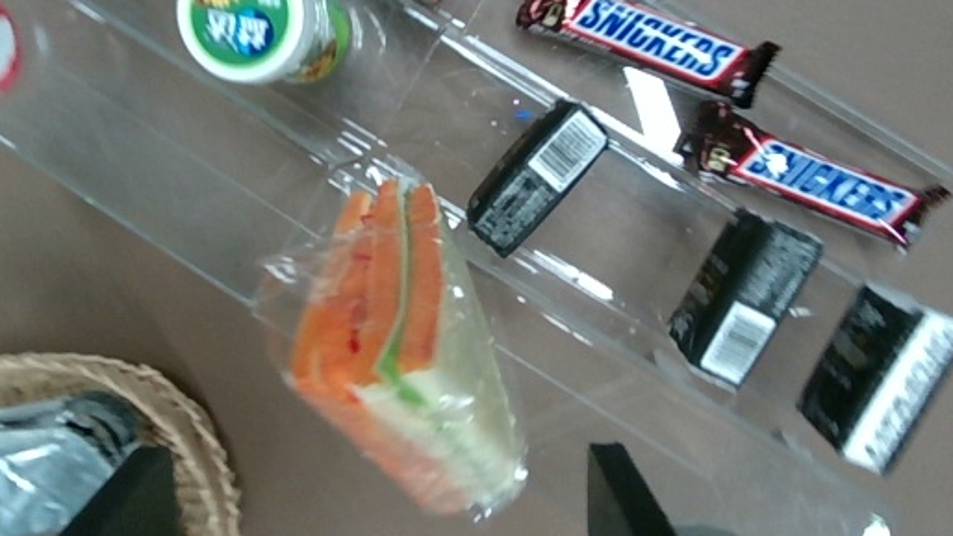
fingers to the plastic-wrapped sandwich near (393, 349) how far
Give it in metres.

Around 0.058 metres

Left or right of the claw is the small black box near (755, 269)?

Right

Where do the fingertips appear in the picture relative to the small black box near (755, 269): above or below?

Below

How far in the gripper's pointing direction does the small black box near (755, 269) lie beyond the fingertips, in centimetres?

Around 15.4 centimetres

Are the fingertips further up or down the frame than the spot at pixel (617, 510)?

Up

